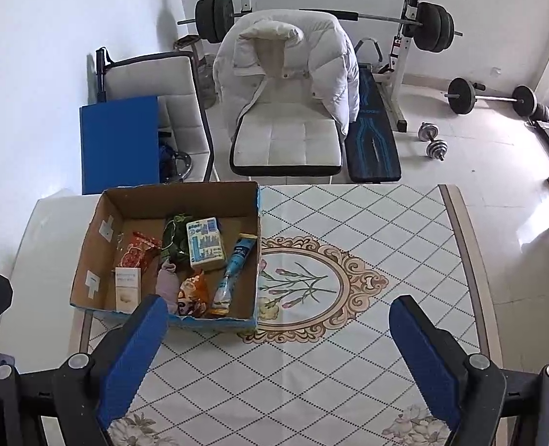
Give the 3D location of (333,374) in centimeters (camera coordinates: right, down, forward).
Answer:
(10.1, 25.9, 46.3)

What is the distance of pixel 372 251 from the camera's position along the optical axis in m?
0.580

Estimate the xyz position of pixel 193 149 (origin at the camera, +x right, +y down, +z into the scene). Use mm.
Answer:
(-319, -288, 1134)

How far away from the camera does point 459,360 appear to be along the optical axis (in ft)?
0.241

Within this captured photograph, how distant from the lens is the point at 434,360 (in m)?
0.078

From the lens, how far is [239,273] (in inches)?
21.94

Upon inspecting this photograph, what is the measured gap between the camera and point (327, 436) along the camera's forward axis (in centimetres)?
40.5

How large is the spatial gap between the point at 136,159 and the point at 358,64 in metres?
1.660

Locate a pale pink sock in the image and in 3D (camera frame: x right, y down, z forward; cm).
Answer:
(168,281), at (-19.2, 10.7, 51.5)

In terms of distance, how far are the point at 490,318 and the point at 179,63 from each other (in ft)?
3.690

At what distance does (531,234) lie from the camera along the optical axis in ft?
4.378

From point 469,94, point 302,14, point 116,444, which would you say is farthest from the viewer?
point 469,94

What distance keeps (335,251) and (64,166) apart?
2.919 feet

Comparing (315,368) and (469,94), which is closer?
(315,368)

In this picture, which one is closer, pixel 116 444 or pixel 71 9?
pixel 116 444

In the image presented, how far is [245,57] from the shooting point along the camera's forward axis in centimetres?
106.4

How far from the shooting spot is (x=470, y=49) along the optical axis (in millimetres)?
1695

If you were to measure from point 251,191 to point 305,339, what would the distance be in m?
0.286

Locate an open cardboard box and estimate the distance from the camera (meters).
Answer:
[94,248], 0.518 meters

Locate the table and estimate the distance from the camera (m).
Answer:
[329, 371], 0.466 m
